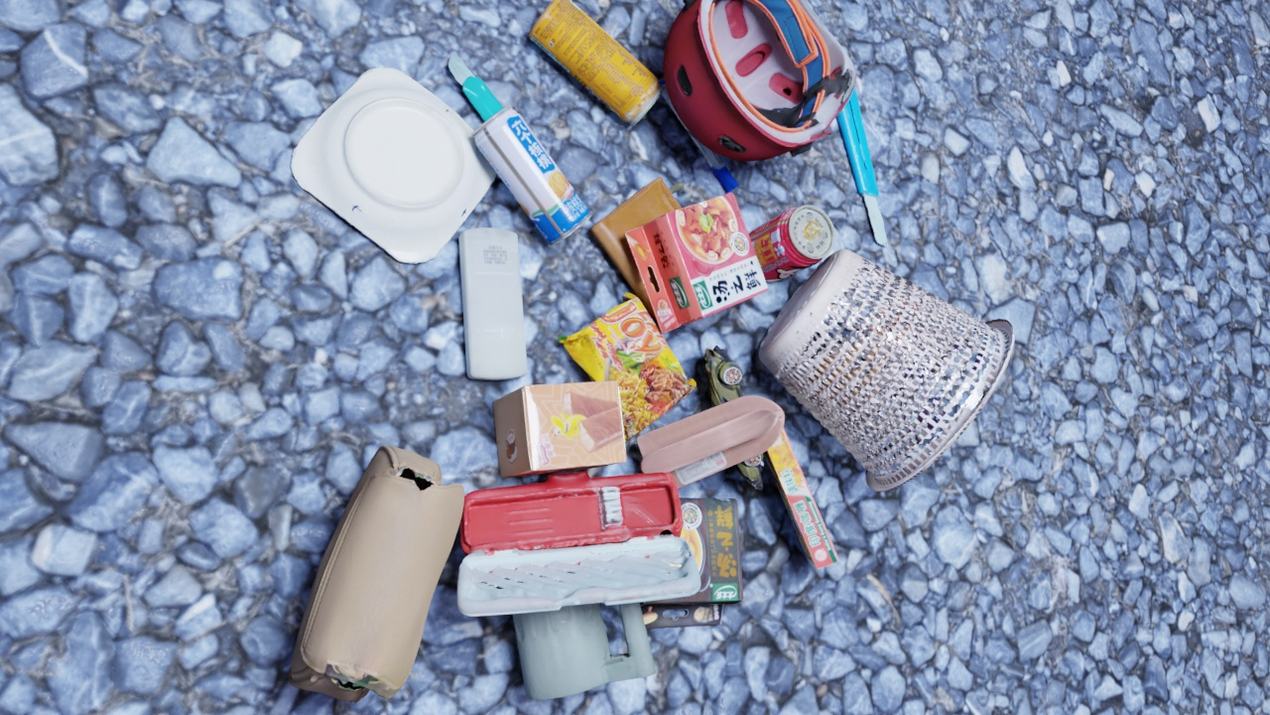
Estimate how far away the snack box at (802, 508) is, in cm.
96.2
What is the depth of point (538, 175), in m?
0.879
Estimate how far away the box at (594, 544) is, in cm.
79.7
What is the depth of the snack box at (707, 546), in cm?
91.2
